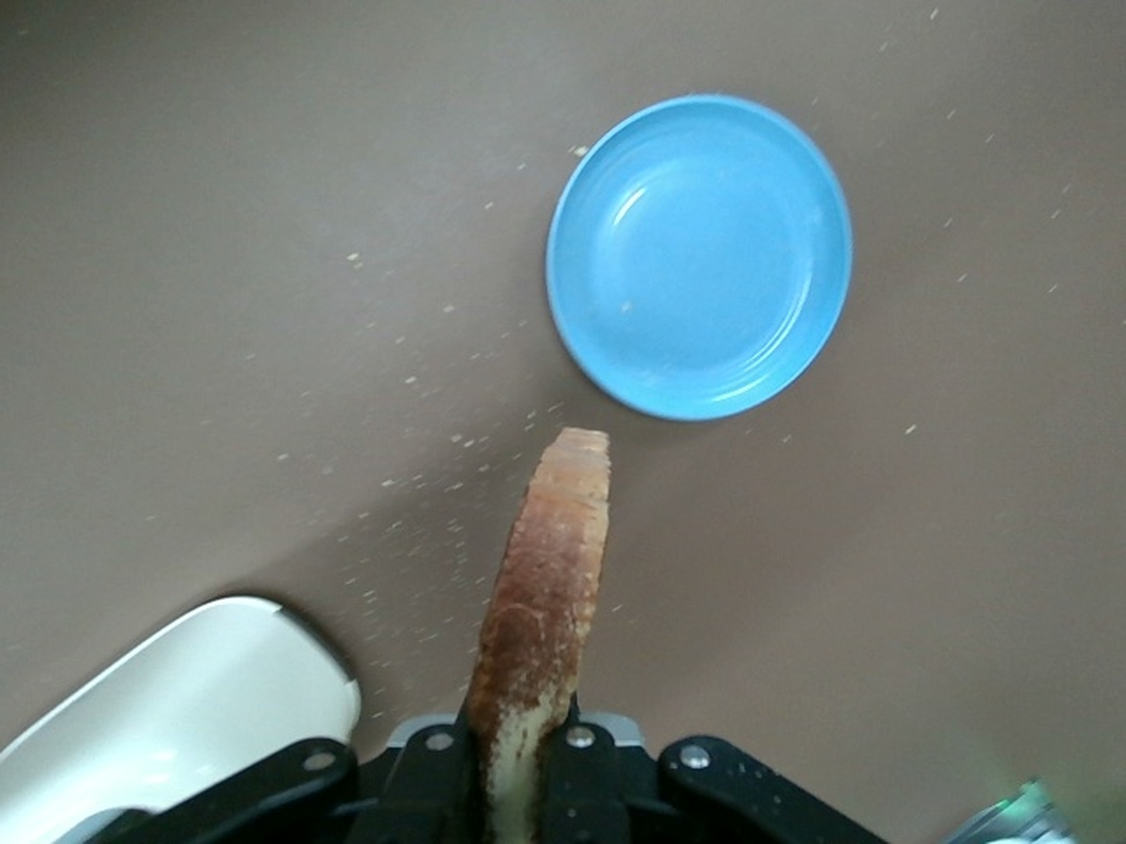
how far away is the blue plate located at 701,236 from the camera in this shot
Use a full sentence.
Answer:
The blue plate located at 701,236 is at a depth of 44.1 centimeters.
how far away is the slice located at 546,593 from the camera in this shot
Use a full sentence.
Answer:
The slice located at 546,593 is at a depth of 12.2 centimeters.
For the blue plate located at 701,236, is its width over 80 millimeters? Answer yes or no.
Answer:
yes
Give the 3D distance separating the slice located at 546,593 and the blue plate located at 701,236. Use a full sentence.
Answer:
The distance of the slice located at 546,593 from the blue plate located at 701,236 is about 36.6 centimeters.
